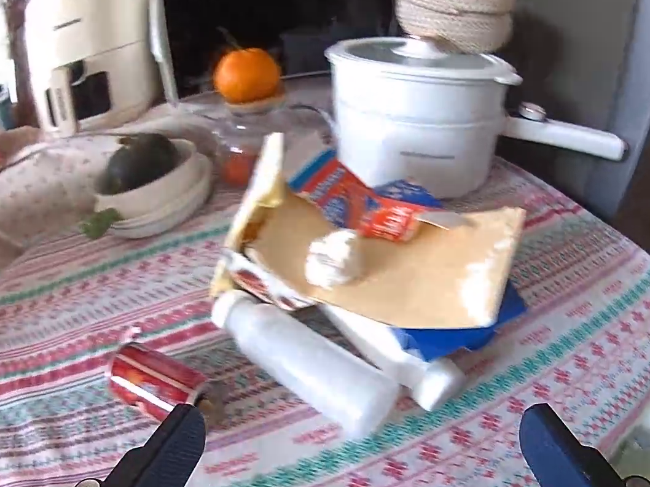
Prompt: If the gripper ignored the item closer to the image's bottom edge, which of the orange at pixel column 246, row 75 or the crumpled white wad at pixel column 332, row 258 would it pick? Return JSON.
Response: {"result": "the orange"}

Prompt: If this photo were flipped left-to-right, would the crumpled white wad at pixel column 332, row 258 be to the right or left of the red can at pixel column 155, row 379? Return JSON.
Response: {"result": "left"}

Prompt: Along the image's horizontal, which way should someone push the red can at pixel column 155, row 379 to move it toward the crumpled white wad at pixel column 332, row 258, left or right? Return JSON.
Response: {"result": "right"}

